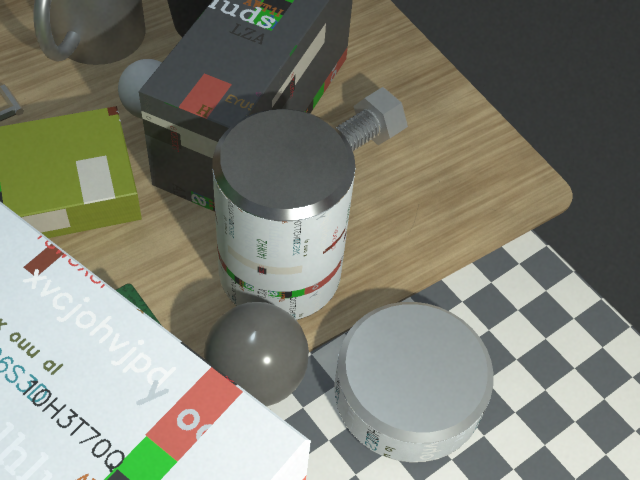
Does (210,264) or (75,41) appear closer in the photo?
(210,264)

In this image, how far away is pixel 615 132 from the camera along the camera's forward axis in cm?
183.0

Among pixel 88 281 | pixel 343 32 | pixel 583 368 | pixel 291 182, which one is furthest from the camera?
pixel 343 32

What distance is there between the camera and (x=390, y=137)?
2.064 feet

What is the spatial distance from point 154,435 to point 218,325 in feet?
0.98

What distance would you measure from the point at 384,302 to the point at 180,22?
256 millimetres

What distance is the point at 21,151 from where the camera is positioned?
1.936ft

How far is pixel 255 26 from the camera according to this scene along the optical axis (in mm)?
577

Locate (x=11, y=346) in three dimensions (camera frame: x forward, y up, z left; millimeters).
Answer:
(220, -24, 71)

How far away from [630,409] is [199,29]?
335mm

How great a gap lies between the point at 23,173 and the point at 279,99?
0.530 ft

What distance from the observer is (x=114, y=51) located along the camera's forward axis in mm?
668

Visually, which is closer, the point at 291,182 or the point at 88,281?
the point at 88,281

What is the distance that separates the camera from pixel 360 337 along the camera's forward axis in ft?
1.72

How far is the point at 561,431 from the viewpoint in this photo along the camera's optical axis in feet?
1.76

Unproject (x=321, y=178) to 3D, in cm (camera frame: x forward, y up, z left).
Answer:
(48.7, 3.1, -0.1)

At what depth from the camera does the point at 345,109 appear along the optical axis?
662mm
